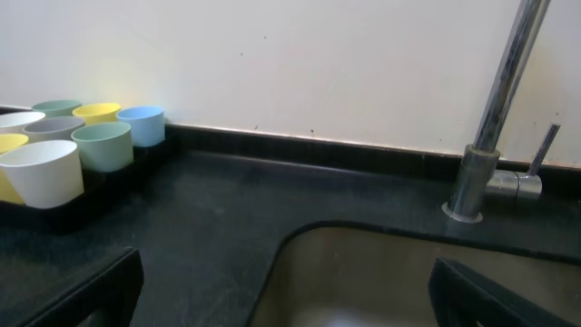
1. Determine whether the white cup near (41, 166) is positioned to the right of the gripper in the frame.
No
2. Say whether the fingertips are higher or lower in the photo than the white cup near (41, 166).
Lower
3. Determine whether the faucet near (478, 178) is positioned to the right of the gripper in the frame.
Yes
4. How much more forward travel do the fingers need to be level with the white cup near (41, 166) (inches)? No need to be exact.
8 in
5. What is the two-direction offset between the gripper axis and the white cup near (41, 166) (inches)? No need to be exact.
Left: 11 in, down: 3 in
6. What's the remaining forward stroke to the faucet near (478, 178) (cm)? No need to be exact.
24 cm
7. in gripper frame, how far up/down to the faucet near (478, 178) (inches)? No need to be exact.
Down: 4 in
